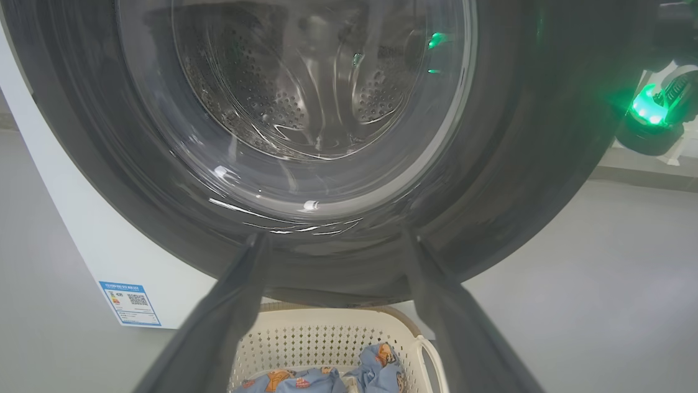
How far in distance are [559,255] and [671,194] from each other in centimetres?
89.5

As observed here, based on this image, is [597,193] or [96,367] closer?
[96,367]

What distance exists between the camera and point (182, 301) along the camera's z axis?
1.505 feet

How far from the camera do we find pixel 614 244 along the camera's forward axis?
88.9cm

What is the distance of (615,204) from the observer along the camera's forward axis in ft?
3.618

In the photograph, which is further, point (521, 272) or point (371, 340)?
point (521, 272)

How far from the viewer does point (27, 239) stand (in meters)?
0.662

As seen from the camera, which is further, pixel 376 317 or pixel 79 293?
pixel 79 293

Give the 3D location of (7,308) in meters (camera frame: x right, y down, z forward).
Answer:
(-0.634, 0.206, 0.518)

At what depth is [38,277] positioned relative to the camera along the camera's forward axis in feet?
1.910

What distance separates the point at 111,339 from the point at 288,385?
0.350 metres

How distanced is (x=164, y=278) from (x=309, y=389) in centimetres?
25.7

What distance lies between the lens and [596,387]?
51.8 centimetres

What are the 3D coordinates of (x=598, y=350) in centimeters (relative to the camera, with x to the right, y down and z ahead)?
(49.6, 30.6, 58.2)

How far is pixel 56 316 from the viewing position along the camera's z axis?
520 millimetres

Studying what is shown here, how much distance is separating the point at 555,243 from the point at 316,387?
809 millimetres

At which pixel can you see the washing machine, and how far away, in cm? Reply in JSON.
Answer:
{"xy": [71, 214], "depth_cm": 36.8}

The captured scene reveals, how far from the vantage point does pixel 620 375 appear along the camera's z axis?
21.22 inches
